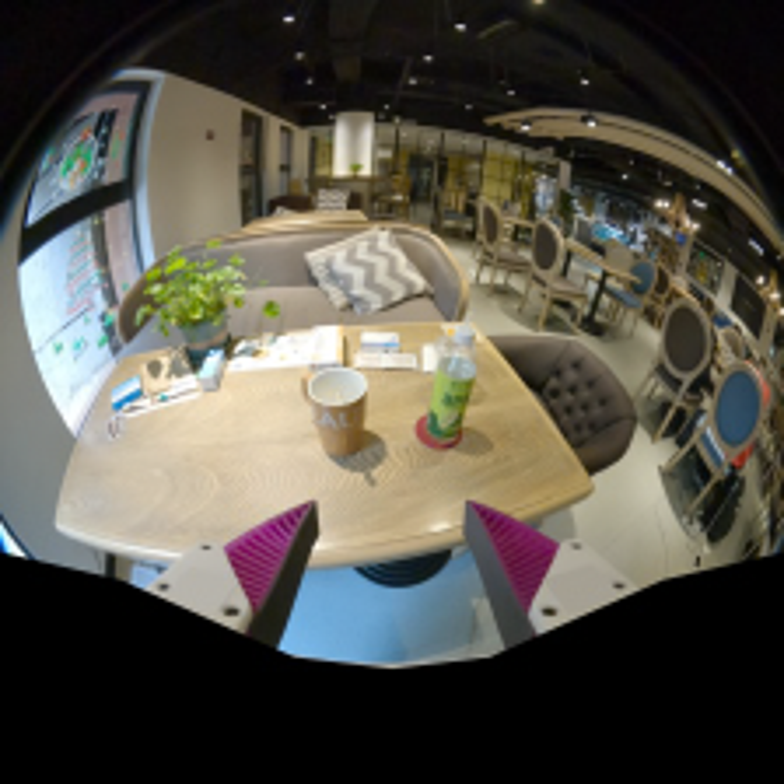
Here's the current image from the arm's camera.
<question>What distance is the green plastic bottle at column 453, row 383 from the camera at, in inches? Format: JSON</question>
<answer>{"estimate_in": 17.7}</answer>
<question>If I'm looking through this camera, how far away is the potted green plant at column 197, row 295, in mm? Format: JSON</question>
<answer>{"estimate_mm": 564}</answer>
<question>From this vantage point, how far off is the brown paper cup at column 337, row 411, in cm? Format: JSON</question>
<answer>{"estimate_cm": 42.7}</answer>
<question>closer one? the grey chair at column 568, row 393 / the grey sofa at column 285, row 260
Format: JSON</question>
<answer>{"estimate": "grey chair"}</answer>
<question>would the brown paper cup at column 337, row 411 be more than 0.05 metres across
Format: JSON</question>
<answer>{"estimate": true}</answer>
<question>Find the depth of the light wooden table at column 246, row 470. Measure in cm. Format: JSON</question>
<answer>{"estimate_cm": 46.2}</answer>
